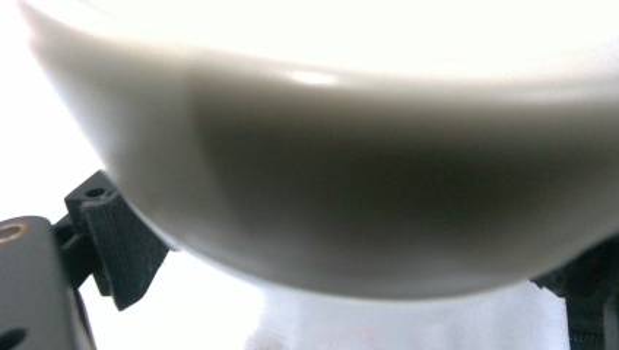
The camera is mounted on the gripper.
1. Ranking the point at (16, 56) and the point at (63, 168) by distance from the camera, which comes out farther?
The point at (16, 56).
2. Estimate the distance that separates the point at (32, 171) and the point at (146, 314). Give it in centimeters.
Approximately 12.4 centimeters.
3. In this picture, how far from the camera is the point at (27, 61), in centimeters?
Approximately 25.3 centimeters.
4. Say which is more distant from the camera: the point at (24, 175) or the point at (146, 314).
The point at (24, 175).
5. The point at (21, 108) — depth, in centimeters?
Approximately 22.5 centimeters.
